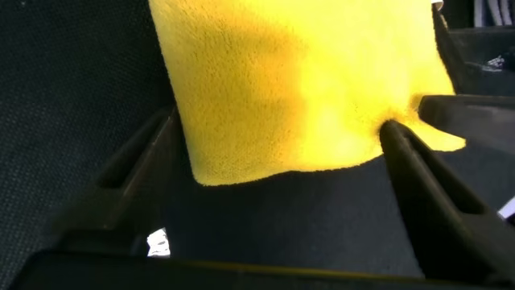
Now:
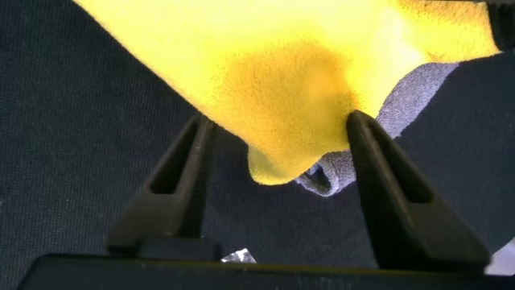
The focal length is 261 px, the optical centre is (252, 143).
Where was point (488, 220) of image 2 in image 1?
out of view
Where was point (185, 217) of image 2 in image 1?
on the gripper
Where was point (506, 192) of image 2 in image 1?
out of view
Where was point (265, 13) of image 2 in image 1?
out of view
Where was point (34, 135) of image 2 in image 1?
out of view
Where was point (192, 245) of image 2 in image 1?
on the gripper
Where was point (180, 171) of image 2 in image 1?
on the gripper
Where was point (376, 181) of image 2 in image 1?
on the gripper
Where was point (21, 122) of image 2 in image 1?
out of view
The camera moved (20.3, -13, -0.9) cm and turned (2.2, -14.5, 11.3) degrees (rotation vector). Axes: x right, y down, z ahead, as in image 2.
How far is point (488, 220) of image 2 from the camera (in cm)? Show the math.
Match in image 1: out of view, so can't triangulate
Depth by eye: about 24.6 cm
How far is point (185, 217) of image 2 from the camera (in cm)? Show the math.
Match in image 1: it moves with the camera, so can't triangulate
Depth by eye: about 7.3 cm
